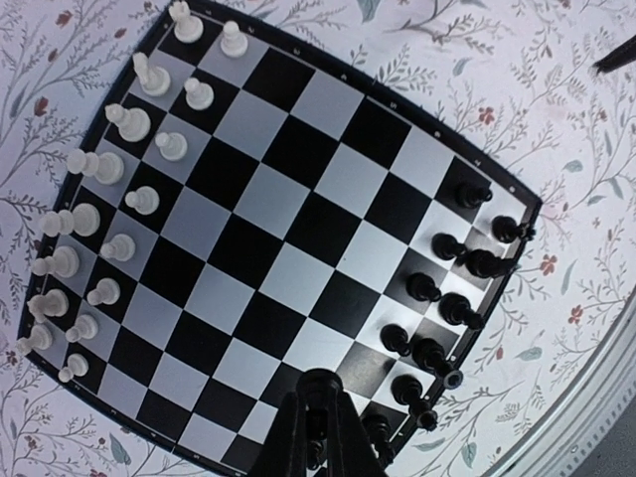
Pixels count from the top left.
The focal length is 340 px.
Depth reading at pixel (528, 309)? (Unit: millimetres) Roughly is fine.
Approximately 220 millimetres.
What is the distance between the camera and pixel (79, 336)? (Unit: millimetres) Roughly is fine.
Approximately 161 millimetres.
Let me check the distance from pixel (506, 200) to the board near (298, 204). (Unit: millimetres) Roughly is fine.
Approximately 133 millimetres.
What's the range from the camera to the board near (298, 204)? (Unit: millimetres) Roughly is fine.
Approximately 184 millimetres.
